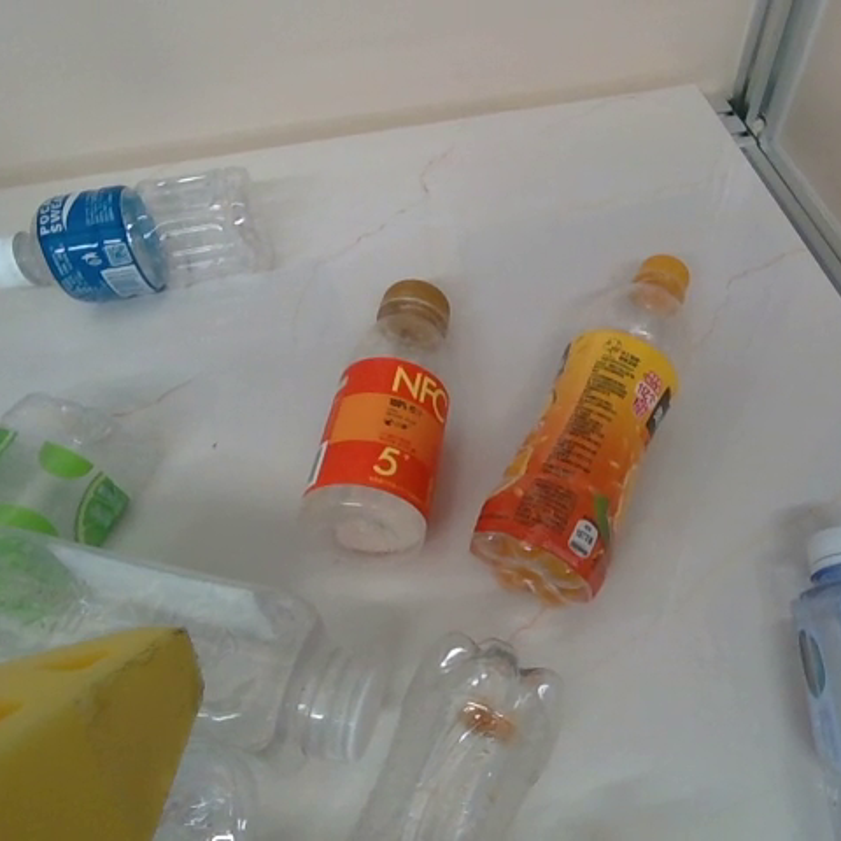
On a slide of this picture viewed from its printed side, which way from the yellow-orange bottle seen at (545, 533) is the orange-label bottle seen at (384, 428), left or right?
left
An arm moving in from the image's right side grabs the first object it reaches horizontally. Which is it, the yellow-orange bottle seen at (545, 533) or the orange-label bottle seen at (384, 428)?
the yellow-orange bottle
